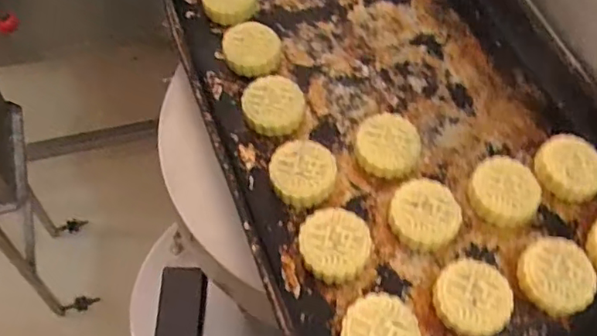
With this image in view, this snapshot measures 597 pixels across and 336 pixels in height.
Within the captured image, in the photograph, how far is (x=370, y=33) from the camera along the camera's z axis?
0.71 m

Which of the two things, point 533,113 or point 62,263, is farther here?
point 62,263

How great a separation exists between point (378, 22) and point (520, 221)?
1.004ft

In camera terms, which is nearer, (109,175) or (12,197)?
(12,197)

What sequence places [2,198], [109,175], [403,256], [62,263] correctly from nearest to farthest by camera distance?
[403,256] < [2,198] < [62,263] < [109,175]

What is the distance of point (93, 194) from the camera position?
173.4 cm

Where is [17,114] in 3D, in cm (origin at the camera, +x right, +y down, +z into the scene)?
(-53.9, -10.2, 110.7)

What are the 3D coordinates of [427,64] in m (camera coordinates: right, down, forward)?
(0.153, -0.122, 0.685)

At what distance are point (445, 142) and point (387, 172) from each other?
3.31 inches

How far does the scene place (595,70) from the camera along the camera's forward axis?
632 millimetres

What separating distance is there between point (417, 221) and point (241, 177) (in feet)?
0.61

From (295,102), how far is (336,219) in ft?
0.48

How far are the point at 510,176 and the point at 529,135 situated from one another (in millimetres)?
82

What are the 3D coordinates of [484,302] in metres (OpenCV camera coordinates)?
(0.163, 0.118, 0.506)

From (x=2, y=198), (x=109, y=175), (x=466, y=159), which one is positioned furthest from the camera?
(x=109, y=175)

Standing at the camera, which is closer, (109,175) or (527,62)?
(527,62)

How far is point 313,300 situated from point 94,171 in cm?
134.3

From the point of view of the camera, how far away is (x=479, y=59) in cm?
69.2

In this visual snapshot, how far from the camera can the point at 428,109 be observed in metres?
0.65

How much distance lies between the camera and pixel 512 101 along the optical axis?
657 mm

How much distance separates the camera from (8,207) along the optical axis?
3.492 feet

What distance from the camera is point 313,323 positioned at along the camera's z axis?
0.51m

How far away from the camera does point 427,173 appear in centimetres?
60.2
